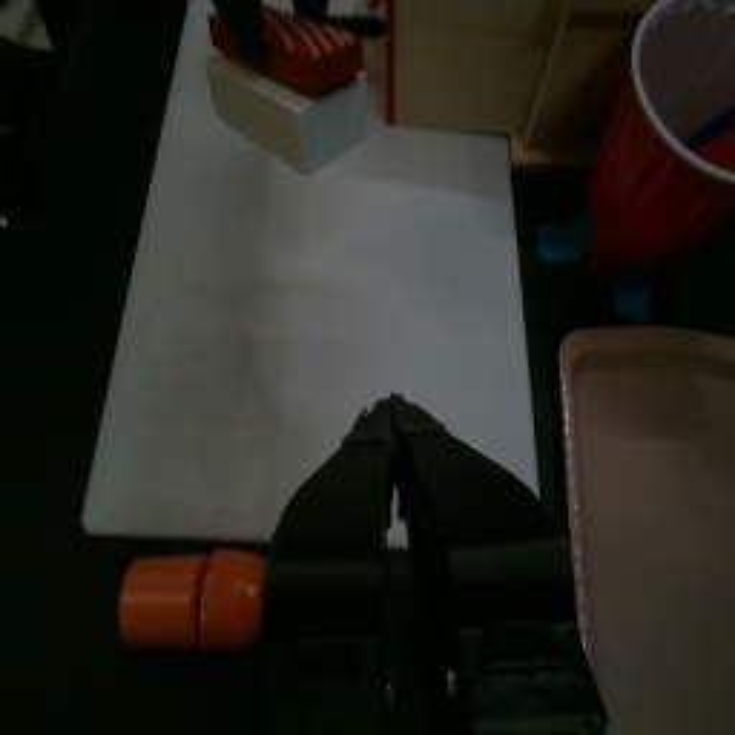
Compute the depth of point (231, 414) in camera coordinates.
=> 28.5 cm
what is distance of point (423, 460) to the camera
=> 10.2 cm
Along the viewing direction, how far away is point (291, 216)?
=> 33.2 cm
distance from camera to point (302, 331)?
=> 30.4 cm
